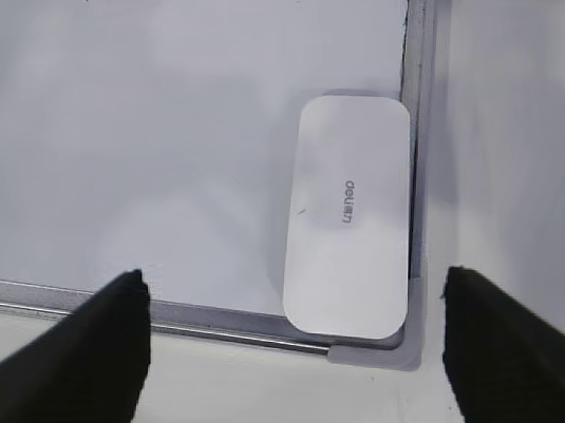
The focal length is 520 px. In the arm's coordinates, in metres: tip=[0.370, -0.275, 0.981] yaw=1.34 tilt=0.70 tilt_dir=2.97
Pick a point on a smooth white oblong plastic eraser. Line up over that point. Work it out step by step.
Smooth white oblong plastic eraser: pixel (346, 260)
Going straight down, the gripper lands at: (303, 318)
Gap right in the picture: about 0.023 m
Gap up in the picture: about 0.028 m
Picture right, in the arm's axes = (cos(yaw), sin(yaw)) = (cos(1.34), sin(1.34)) = (0.229, 0.973)
Picture up, in the arm's axes = (-sin(yaw), cos(yaw)) = (-0.973, 0.229)
Move = gap right * picture right + gap up * picture up = 0.023 * (0.229, 0.973) + 0.028 * (-0.973, 0.229) = (-0.022, 0.029) m
New position = tip + move = (0.370, -0.275) + (-0.022, 0.029) = (0.348, -0.246) m
Length of the move = sqrt((-0.022)^2 + 0.029^2) = 0.036 m
Lined up already (within 0.02 m)? 0.036 >= 0.02, so no
